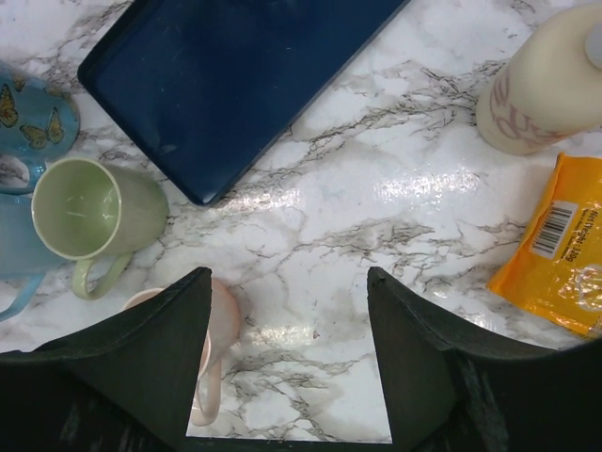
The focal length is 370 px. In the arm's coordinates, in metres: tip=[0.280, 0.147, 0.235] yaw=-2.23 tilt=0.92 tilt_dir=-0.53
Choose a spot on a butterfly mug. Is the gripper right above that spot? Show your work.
Butterfly mug: pixel (39, 113)
Going straight down, the gripper lands at: (334, 256)
Offset right in the picture ≈ -0.277 m
Offset up in the picture ≈ 0.140 m
Picture right, in the arm's axes = (cos(yaw), sin(yaw)) = (cos(-2.23), sin(-2.23)) = (-0.612, -0.790)
Picture up, in the arm's axes = (-sin(yaw), cos(yaw)) = (0.790, -0.612)
Move = offset right * picture right + offset up * picture up = -0.277 * (-0.612, -0.790) + 0.140 * (0.790, -0.612) = (0.280, 0.133) m
New position = tip + move = (0.280, 0.147) + (0.280, 0.133) = (0.560, 0.280) m
Length of the move = sqrt(0.280^2 + 0.133^2) = 0.310 m
Lined up (within 0.02 m)? 0.310 >= 0.02, so no
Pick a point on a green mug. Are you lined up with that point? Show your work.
Green mug: pixel (95, 209)
Going straight down, the gripper lands at: (334, 256)
Offset right in the picture ≈ -0.241 m
Offset up in the picture ≈ 0.050 m
Picture right, in the arm's axes = (cos(yaw), sin(yaw)) = (cos(-2.23), sin(-2.23)) = (-0.612, -0.790)
Picture up, in the arm's axes = (-sin(yaw), cos(yaw)) = (0.790, -0.612)
Move = offset right * picture right + offset up * picture up = -0.241 * (-0.612, -0.790) + 0.050 * (0.790, -0.612) = (0.187, 0.160) m
New position = tip + move = (0.280, 0.147) + (0.187, 0.160) = (0.467, 0.307) m
Length of the move = sqrt(0.187^2 + 0.160^2) = 0.246 m
Lined up (within 0.02 m)? 0.246 >= 0.02, so no
